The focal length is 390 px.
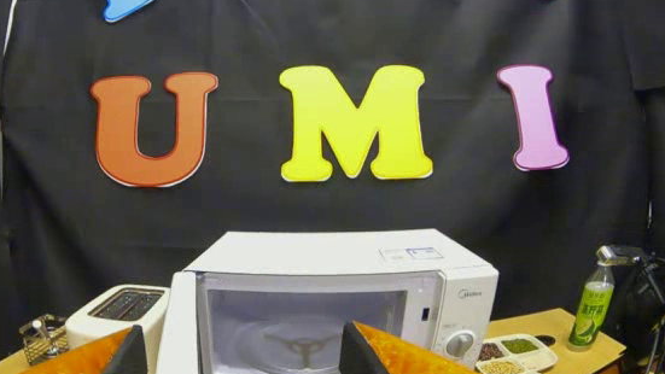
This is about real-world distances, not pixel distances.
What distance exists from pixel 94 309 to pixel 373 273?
1.238ft

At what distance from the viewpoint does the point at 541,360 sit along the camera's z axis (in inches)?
20.86

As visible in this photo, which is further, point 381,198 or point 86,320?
point 381,198

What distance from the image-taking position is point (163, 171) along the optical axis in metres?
0.795

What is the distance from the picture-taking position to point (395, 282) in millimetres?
442

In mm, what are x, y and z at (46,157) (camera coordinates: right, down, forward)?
(-696, -76, 757)

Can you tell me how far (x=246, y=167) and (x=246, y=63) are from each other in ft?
0.884

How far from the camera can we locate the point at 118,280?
788 mm

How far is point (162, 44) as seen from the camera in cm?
79.0

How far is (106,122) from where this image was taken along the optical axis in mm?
776

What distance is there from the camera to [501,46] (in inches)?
33.67

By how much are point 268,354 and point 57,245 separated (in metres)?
0.666

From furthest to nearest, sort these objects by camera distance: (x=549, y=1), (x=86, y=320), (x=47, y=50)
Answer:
1. (x=549, y=1)
2. (x=47, y=50)
3. (x=86, y=320)

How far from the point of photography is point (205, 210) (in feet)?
2.642

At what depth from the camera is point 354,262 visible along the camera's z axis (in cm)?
49.2

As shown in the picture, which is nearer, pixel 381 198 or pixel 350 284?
pixel 350 284

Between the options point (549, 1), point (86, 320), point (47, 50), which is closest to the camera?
point (86, 320)

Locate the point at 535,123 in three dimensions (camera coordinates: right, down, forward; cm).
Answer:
(50.6, -16.4, 84.8)

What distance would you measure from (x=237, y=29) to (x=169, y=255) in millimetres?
615

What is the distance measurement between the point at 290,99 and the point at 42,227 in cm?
72.3

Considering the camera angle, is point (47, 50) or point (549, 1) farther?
point (549, 1)

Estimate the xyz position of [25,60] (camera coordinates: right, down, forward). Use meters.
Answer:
(-0.799, -0.382, 0.734)

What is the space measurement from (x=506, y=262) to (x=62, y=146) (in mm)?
1115
